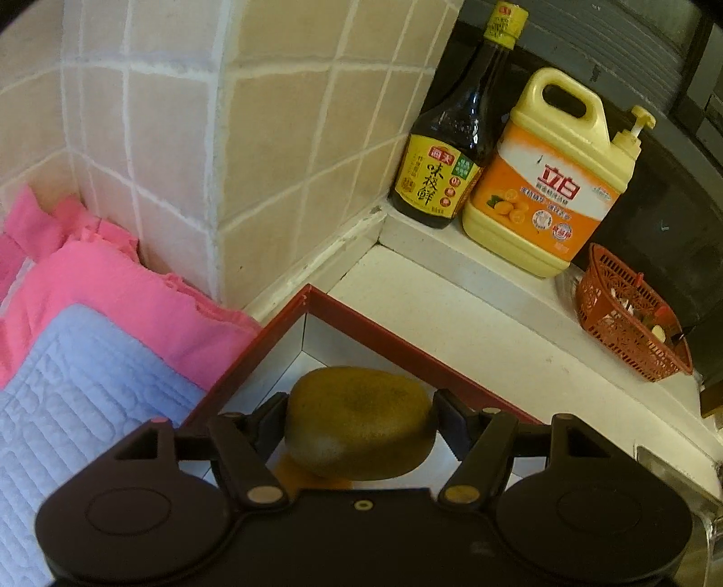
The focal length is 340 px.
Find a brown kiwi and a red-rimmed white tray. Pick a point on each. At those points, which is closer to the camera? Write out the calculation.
Brown kiwi: at (356, 420), depth ≈ 11.8 cm
Red-rimmed white tray: at (361, 332), depth ≈ 17.4 cm
Depths: 11.8 < 17.4
Answer: brown kiwi
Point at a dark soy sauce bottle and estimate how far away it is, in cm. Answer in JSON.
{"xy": [452, 149], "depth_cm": 29.3}
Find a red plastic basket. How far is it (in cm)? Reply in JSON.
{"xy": [628, 316], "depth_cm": 27.8}
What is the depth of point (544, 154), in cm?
26.7
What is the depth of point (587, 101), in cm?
22.9
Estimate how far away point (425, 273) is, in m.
0.381
